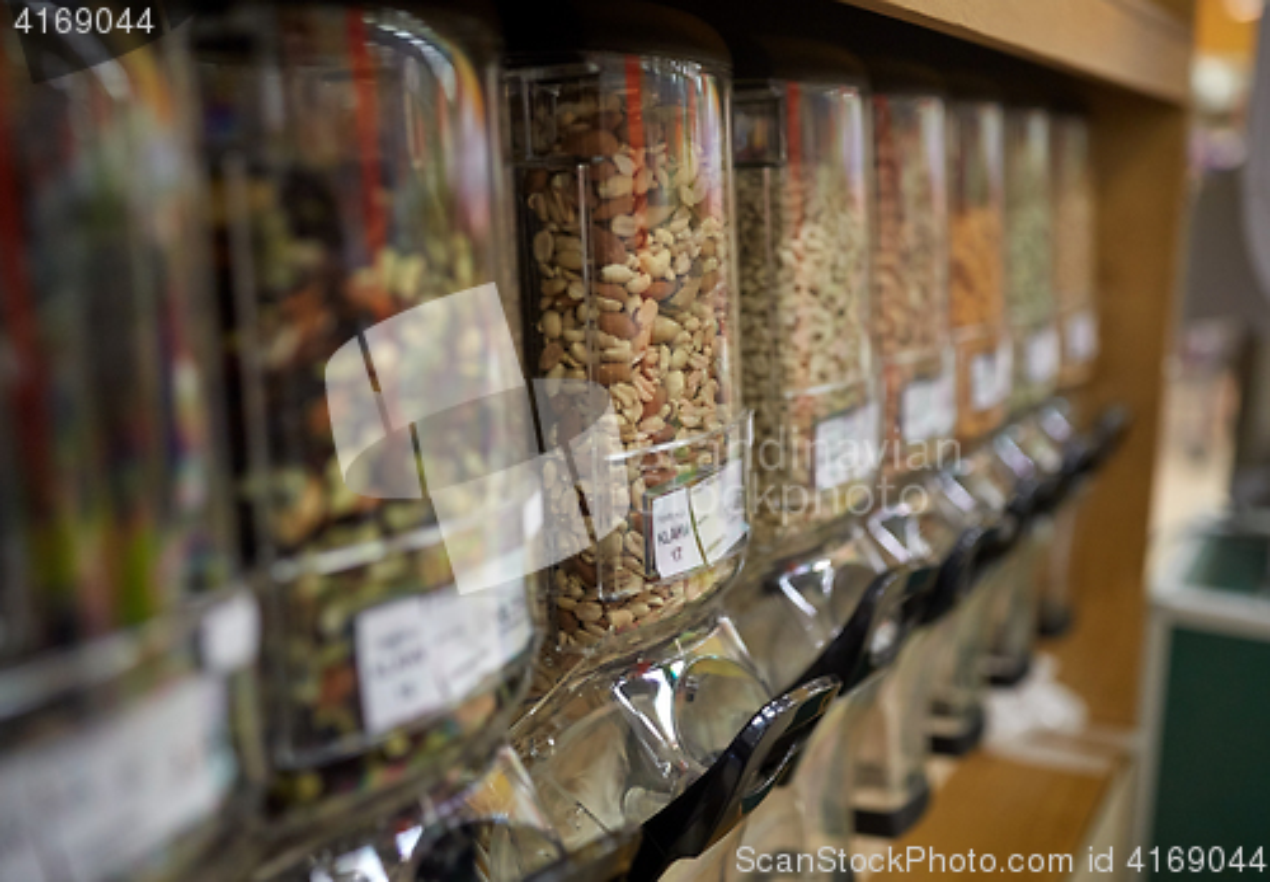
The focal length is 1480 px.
farthest of the price tag @ (x=435, y=649) and the clear plastic jar @ (x=803, y=283):
the clear plastic jar
longest extent of the clear plastic jar @ (x=803, y=283):
39 centimetres
